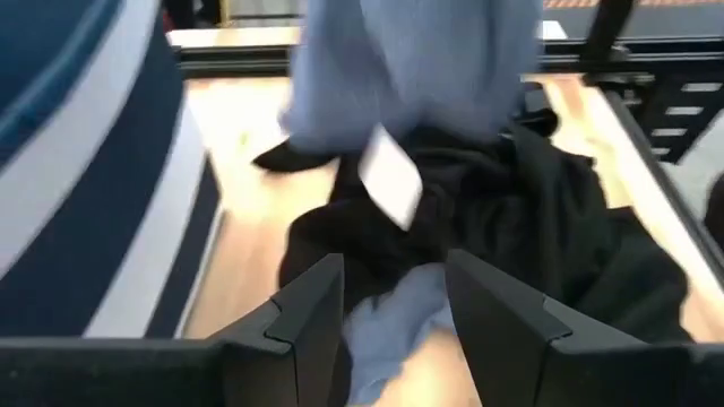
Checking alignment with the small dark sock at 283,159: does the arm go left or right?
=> left
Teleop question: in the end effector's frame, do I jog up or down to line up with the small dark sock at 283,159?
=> down
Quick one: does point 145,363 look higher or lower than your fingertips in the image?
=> Lower.
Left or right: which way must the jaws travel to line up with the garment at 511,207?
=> right
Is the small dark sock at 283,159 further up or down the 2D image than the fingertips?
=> Up.
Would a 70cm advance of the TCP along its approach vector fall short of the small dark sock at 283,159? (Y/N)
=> N.
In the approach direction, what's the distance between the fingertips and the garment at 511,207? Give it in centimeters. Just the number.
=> 20.5
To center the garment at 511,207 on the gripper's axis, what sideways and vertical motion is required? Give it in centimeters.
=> 11.8 to the right / 5.4 down
